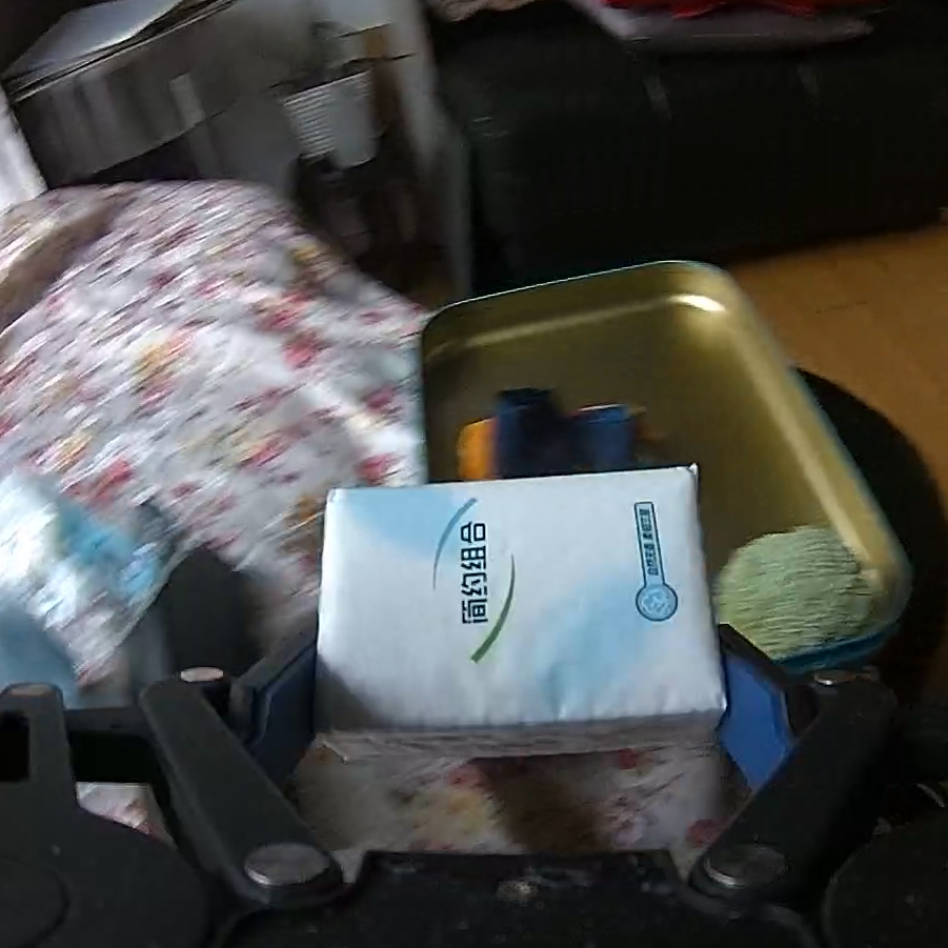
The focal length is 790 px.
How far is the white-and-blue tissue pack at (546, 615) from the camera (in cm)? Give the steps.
Physical size ≈ 6.9 cm
Edge pixels: (318, 631), (710, 604)
Size in pixels = √((710 − 318)² + (631 − 604)²) = 393 px
Depth = focal length × physical size / size in pixels = 790 × 6.9 / 393 = 13.9 cm
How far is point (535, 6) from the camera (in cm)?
116.8
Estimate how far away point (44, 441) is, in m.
0.481
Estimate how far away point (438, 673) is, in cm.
12.9
